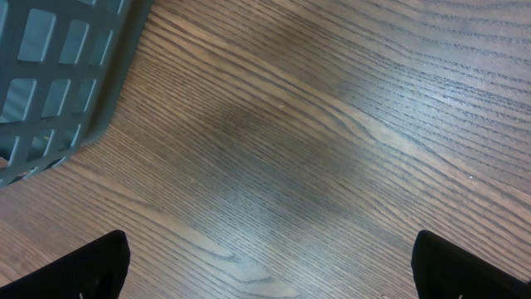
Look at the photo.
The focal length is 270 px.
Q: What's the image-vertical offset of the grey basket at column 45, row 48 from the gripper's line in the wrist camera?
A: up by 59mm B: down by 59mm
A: A
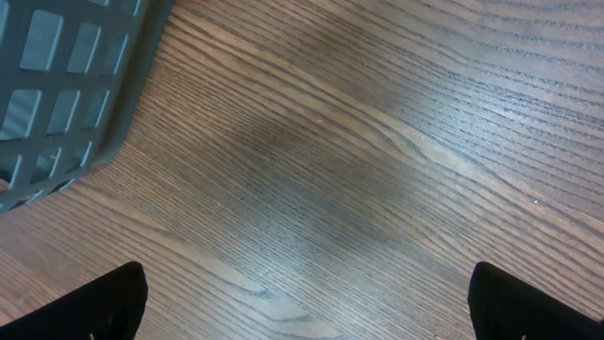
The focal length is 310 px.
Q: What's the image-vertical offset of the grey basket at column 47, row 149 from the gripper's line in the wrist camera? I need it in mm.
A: Up by 6mm.
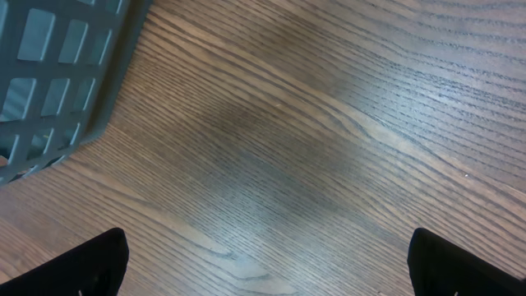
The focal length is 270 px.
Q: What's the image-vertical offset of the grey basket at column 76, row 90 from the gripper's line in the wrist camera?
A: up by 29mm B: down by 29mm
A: A
